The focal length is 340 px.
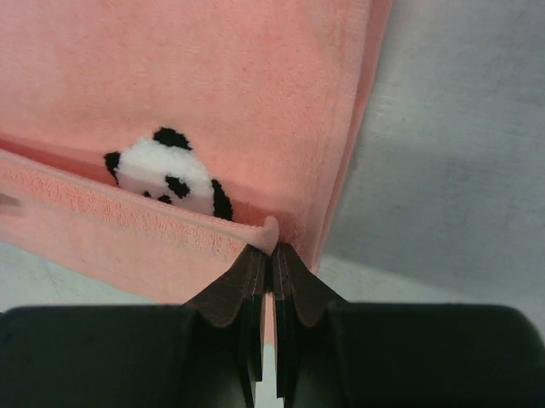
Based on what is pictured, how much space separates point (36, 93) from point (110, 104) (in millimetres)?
44

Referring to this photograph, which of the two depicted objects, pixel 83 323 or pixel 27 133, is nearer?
pixel 83 323

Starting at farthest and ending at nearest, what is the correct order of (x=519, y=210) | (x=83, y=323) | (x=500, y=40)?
(x=519, y=210), (x=500, y=40), (x=83, y=323)

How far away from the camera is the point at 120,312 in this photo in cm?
3.2

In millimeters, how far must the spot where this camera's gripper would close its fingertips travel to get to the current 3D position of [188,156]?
52

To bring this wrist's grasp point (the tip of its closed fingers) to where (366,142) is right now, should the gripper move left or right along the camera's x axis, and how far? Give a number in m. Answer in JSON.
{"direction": "right", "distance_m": 0.038}

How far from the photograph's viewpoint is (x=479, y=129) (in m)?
0.109

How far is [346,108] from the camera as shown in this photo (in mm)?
118

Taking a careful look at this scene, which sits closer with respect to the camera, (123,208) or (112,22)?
(112,22)

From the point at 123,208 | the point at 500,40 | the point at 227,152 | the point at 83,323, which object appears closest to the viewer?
the point at 83,323

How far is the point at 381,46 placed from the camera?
10.7 cm

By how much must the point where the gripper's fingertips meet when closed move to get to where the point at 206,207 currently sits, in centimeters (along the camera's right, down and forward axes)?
(-2.8, -1.6, 1.0)

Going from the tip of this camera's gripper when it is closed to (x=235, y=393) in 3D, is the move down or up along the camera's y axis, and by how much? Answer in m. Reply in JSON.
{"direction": "down", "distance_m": 0.017}

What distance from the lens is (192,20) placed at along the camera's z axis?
121 millimetres

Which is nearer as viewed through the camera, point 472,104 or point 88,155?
point 472,104

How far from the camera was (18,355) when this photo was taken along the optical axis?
0.030m

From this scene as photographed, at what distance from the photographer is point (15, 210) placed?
0.208 m

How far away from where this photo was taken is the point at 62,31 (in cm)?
14.1

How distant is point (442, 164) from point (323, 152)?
43mm

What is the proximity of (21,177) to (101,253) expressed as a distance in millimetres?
60

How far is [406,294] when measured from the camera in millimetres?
151

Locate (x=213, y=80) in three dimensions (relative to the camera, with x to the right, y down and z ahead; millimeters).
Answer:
(-22, -48, 130)

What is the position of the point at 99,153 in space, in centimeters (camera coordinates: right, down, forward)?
(-8.6, -2.5, 16.8)

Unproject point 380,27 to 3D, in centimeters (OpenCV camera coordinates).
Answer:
(3.4, -5.4, 10.3)

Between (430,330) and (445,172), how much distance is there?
0.103 m

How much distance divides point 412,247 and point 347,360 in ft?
0.394

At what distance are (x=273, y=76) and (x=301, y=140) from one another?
2.6 centimetres
